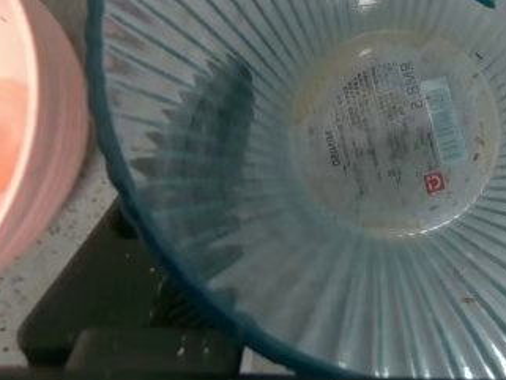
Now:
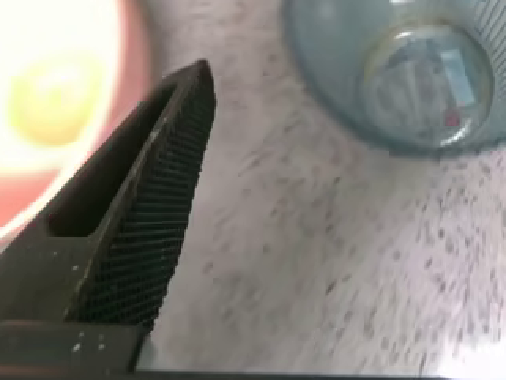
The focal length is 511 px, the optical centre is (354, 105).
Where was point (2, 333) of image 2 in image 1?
on the gripper
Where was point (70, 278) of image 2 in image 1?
on the gripper
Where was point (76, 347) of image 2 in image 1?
on the gripper
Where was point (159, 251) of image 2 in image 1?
on the gripper
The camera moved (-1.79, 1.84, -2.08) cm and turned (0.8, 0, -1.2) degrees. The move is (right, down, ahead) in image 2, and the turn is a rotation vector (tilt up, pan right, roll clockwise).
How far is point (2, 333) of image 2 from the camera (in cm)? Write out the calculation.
In image 1: it moves with the camera, so can't triangulate
Estimated depth ≈ 6.0 cm
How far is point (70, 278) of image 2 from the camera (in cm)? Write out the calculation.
In image 1: it moves with the camera, so can't triangulate
Estimated depth ≈ 6.8 cm
